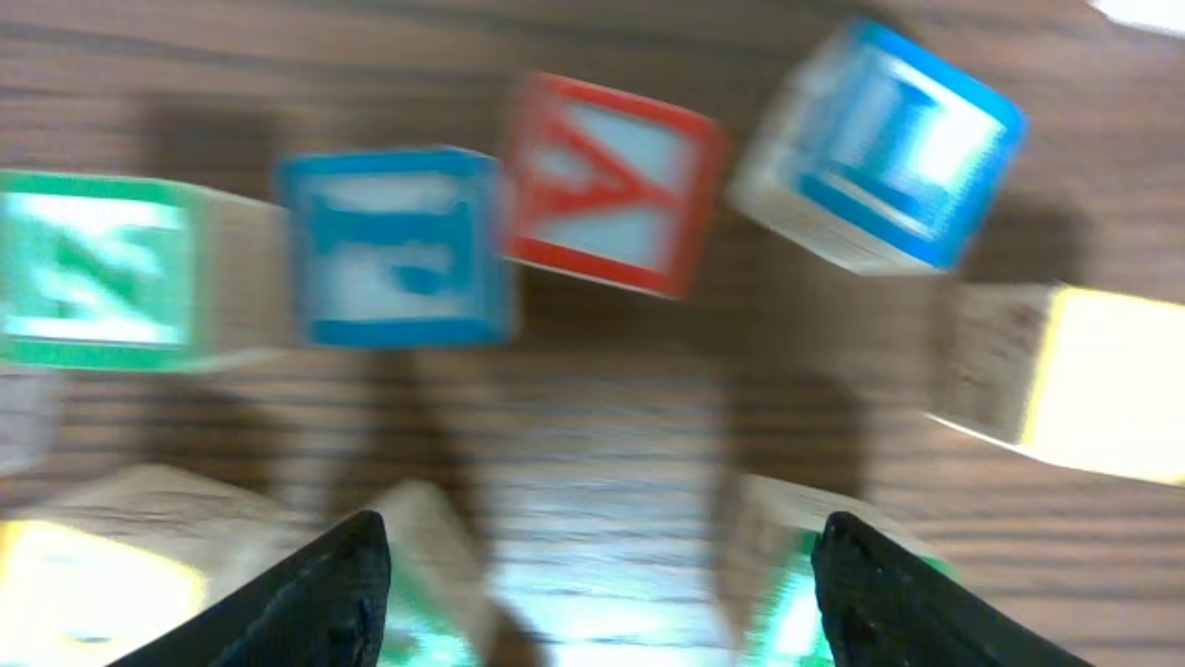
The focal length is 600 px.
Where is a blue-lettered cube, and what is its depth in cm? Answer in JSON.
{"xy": [400, 278], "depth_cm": 9.5}
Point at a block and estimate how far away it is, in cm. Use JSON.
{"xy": [885, 145], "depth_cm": 9.7}
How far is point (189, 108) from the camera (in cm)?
12.0
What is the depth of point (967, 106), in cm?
9.8
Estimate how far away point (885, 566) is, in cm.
7.5
